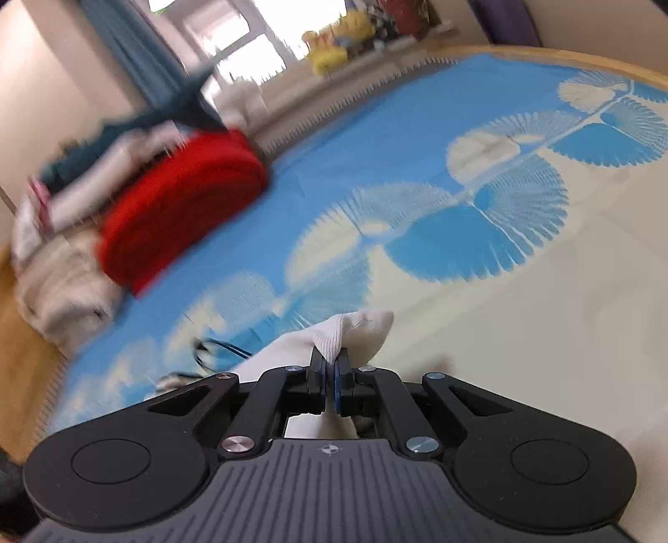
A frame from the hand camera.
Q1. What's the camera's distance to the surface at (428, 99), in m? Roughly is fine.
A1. 0.69m

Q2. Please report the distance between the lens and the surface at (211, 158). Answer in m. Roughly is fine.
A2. 0.75m

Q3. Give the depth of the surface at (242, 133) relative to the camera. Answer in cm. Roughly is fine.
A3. 109cm

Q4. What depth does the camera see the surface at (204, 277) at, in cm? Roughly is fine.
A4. 69cm

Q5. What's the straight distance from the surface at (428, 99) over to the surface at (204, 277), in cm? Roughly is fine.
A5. 72cm

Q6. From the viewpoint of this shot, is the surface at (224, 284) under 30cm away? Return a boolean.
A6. false

